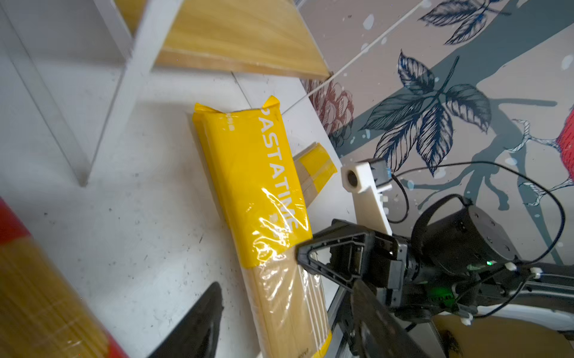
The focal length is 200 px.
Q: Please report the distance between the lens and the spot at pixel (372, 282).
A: 21.2 cm
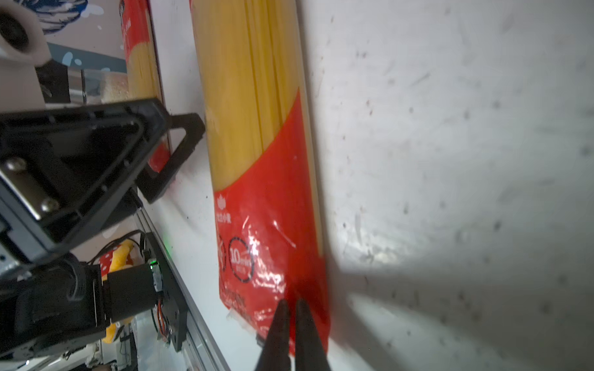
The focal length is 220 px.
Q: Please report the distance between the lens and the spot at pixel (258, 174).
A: 9.7 cm
